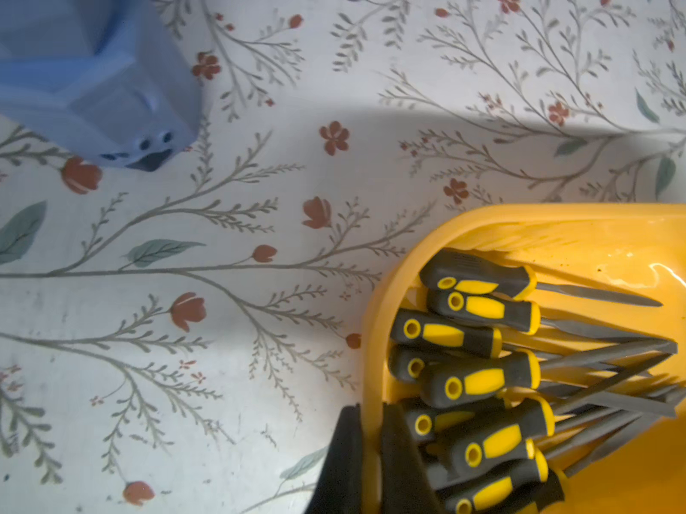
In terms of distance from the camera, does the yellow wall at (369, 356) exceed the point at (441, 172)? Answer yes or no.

no

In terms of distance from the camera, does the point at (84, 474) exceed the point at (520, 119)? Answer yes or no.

no

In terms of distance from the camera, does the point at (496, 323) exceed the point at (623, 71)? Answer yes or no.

no

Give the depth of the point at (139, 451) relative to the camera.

about 0.131 metres

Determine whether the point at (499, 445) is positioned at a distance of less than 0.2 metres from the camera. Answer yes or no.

yes

